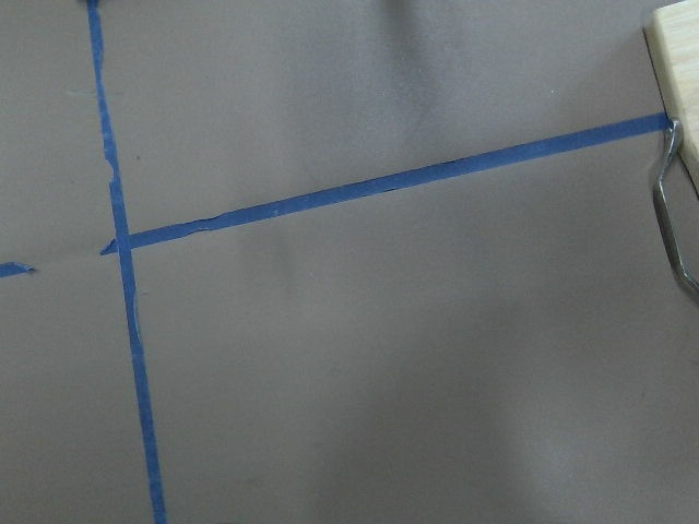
**Tell me the distance from the viewpoint to the surface at (542,361).**
Estimated at 297 mm.

**What's the camera's distance to the surface at (628,117)?**
Approximately 295 mm.

**depth from camera for the surface at (564,443)**
Approximately 291 mm.

**Is the camera more than 240 mm away from the surface at (31,274)? True or false?**
true

**Work out how far the surface at (541,373) is from the surface at (523,460).**
Roughly 51 mm.

